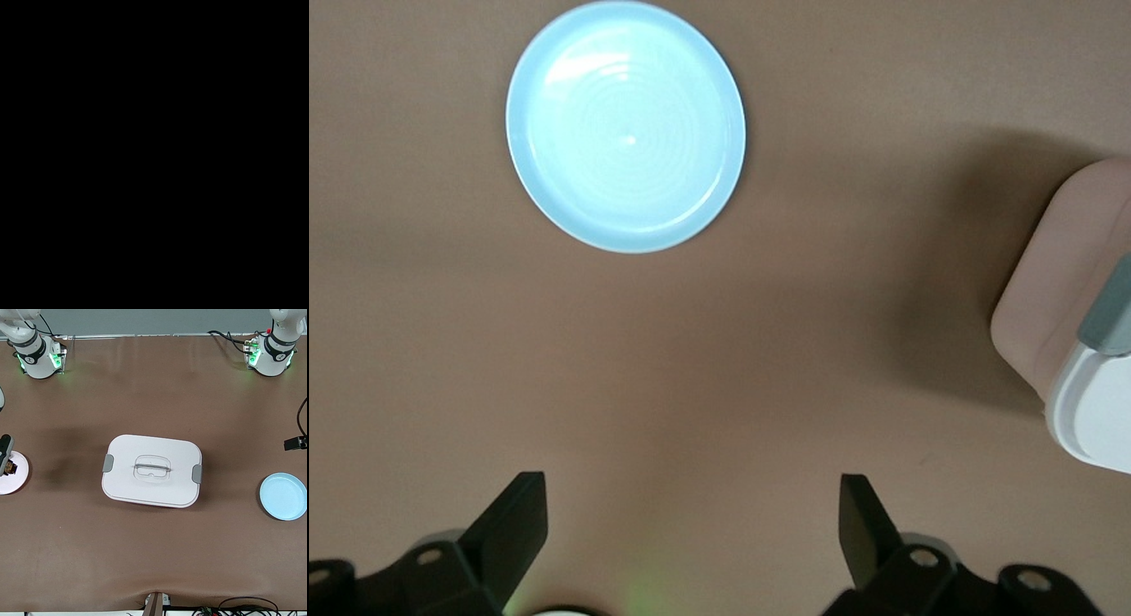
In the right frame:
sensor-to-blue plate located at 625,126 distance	39.7 cm.
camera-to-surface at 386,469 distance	52.1 cm.
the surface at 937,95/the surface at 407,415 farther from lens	The surface at 407,415.
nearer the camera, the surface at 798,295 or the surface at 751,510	The surface at 798,295.
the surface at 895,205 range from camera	43.5 cm.
